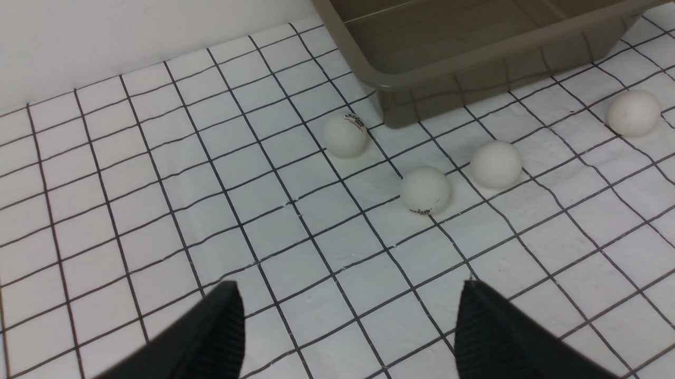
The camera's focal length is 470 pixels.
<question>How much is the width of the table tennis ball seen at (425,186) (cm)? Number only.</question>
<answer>4.0</answer>
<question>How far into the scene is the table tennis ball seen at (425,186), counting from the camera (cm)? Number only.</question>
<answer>37.6</answer>
